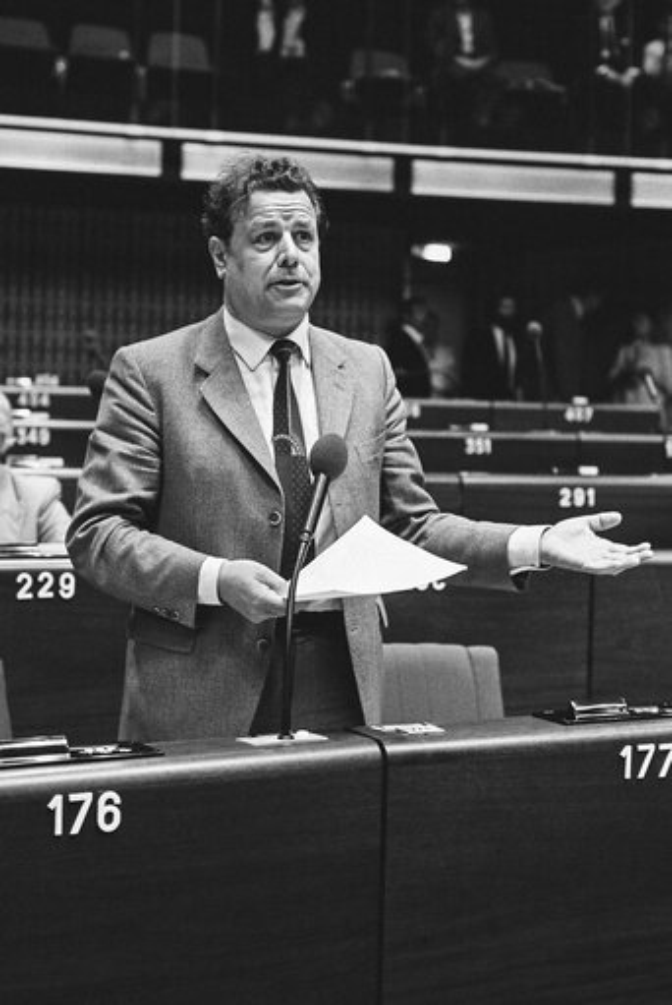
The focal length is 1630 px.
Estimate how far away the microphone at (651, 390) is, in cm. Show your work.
Opposite edges: (645, 371), (657, 405)
True size parallel to the image plane ≈ 29.5 cm
Apparent size = √((657 − 645)² + (405 − 371)²) = 36 px
Depth = focal length × true size / apparent size = 1630 × 29.5 / 36 = 1335.7 cm
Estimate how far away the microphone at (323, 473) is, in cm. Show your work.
Opposite edges: (331, 434), (283, 739)
True size parallel to the image plane ≈ 35.6 cm
Apparent size = √((331 − 283)² + (739 − 434)²) = 309 px
Depth = focal length × true size / apparent size = 1630 × 35.6 / 309 = 187.8 cm
